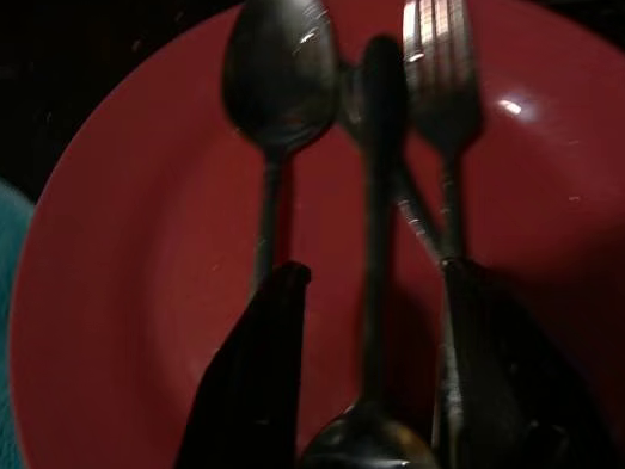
Which sits in front relative to the camera, the point at [34, 159] or the spoon at pixel [276, 63]? spoon at pixel [276, 63]
Which sits in front relative to the camera, the fork at pixel [442, 59] or the point at [569, 306]? point at [569, 306]
Which sits in front relative to the camera, the point at [115, 116] or the point at [385, 363]? point at [385, 363]
Give me the range from the camera to the point at [252, 43]. Give it in meters. Just the number. 0.167
Camera-to-point at [593, 181] range? Give it in meters. Just the number. 0.143
Report the depth value at the point at [151, 307]. Give it in meters. Just the number. 0.154
